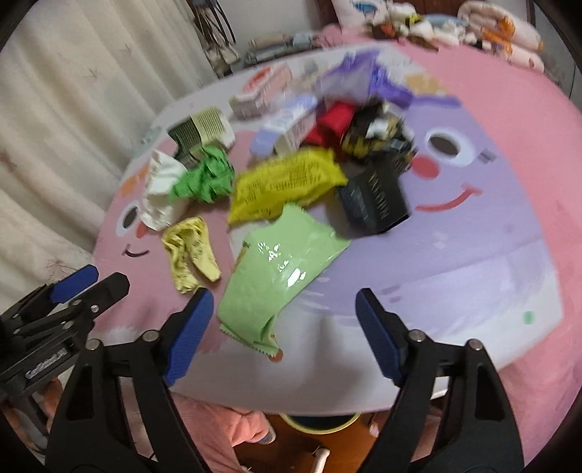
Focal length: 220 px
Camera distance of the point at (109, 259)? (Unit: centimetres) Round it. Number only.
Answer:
27
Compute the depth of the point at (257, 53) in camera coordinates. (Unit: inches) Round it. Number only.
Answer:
40
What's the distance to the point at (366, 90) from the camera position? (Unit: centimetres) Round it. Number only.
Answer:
18
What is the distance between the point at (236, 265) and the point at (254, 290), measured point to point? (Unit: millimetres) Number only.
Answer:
25
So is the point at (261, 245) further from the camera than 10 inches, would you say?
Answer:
No.
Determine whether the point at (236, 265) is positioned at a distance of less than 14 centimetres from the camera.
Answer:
No.
